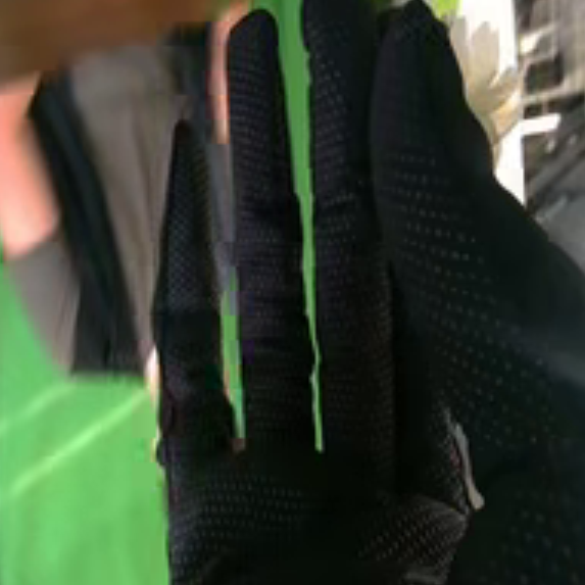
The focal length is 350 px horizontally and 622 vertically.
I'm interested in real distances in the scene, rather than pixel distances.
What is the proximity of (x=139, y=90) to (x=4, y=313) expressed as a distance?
0.73 m

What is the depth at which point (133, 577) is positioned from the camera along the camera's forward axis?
1292 millimetres

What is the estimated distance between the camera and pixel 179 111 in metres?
0.75

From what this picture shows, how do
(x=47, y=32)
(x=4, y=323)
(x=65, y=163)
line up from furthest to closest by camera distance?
(x=4, y=323)
(x=65, y=163)
(x=47, y=32)

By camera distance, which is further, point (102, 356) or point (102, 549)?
point (102, 549)

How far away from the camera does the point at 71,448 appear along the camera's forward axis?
3.855ft

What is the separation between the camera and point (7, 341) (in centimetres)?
108.2

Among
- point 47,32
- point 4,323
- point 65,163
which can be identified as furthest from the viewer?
point 4,323

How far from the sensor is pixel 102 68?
658mm

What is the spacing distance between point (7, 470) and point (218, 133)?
0.93m

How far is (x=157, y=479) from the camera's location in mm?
1308

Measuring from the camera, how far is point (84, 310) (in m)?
0.71

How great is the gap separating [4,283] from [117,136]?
0.67m

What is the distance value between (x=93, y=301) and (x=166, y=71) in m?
0.30

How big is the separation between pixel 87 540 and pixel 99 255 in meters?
0.80

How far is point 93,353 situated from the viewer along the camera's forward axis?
2.389 feet

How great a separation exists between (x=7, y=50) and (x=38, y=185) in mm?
482

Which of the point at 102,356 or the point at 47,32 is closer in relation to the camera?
the point at 47,32

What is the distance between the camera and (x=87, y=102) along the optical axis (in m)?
0.65

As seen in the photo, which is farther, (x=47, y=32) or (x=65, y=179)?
(x=65, y=179)

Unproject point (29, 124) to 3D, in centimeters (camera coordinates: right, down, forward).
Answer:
(-46.1, -16.6, 61.9)

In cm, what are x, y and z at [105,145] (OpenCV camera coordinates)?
(-36.1, -16.0, 68.0)

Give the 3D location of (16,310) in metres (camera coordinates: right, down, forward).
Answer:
(-0.845, 0.031, 1.088)
